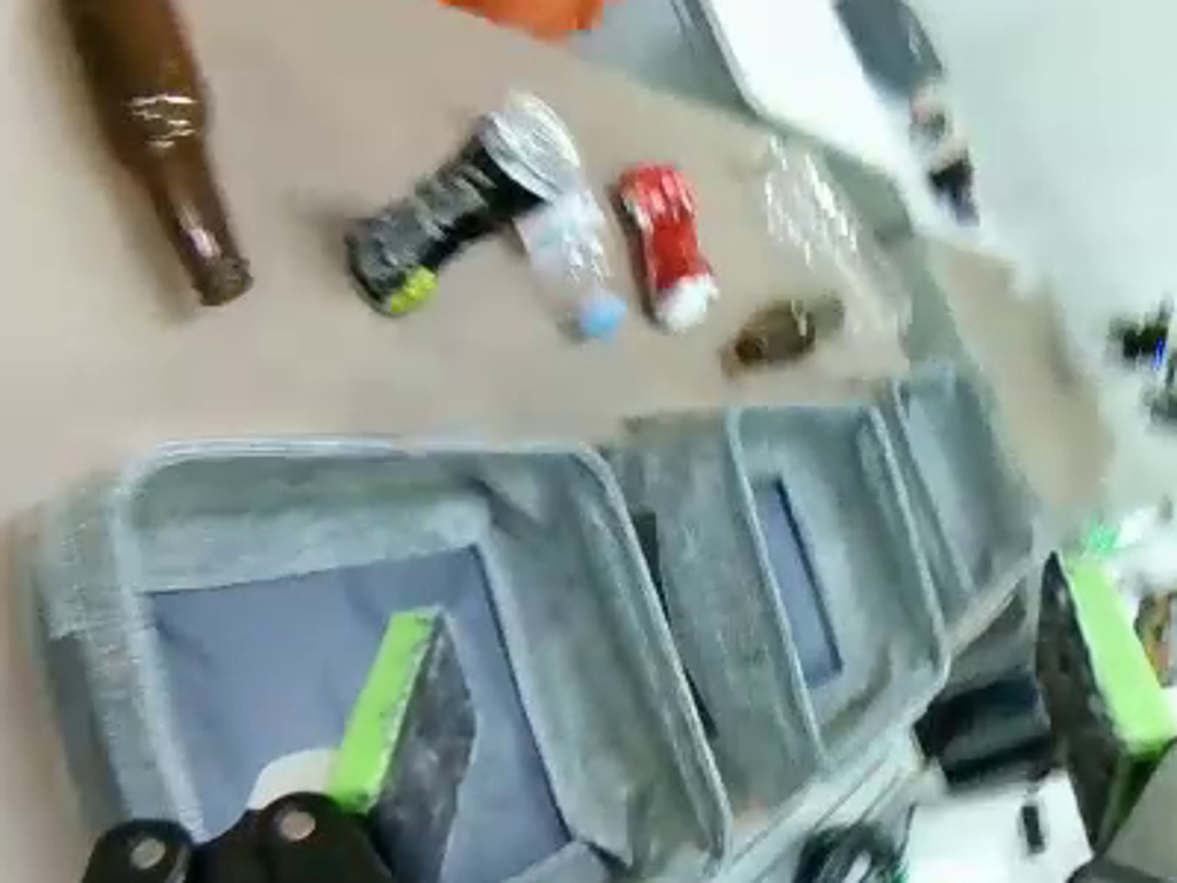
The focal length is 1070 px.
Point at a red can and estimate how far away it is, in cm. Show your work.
Position in the image: (663, 239)
Edge pixels: (642, 163), (690, 324)
Span in pixels = √((690 - 642)² + (324 - 163)²) = 168 px
Physical span ≈ 13.1 cm
Depth = focal length · physical span / span in pixels = 1070 · 13.1 / 168 = 83.4 cm
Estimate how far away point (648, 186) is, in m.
0.80
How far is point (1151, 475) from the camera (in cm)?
309.7
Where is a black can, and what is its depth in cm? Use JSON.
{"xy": [431, 219], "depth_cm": 51.1}
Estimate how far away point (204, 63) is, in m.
0.50
